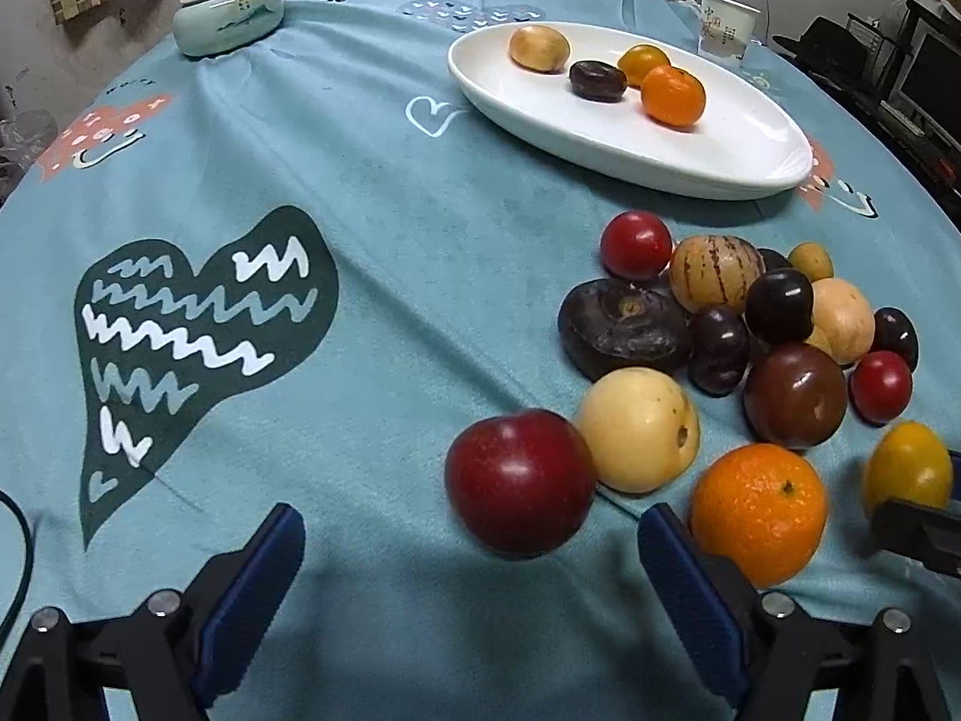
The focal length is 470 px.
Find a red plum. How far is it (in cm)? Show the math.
Position in the image: (520, 481)
Endpoints: (451, 508), (592, 461)
Apparent span = √((592 − 451)² + (508 − 461)²) = 149 px
Actual span ≈ 3.8 cm
Depth = focal length × actual span / apparent span = 470 × 3.8 / 149 = 12.0 cm
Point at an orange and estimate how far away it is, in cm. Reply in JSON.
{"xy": [759, 511], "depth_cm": 10.8}
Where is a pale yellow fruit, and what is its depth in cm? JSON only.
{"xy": [639, 429], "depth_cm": 12.0}
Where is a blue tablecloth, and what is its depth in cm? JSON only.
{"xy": [317, 161], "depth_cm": 23.4}
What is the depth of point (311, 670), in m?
0.11
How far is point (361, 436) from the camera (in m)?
0.15
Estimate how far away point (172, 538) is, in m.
0.13
